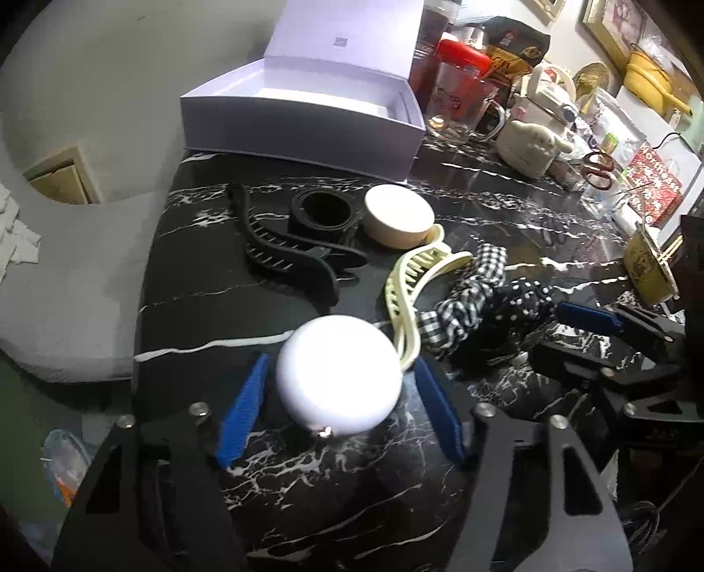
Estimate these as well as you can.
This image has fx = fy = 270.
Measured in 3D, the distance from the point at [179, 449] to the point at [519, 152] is 46 cm.
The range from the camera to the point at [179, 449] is 5 cm.
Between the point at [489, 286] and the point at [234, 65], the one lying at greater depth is the point at [234, 65].
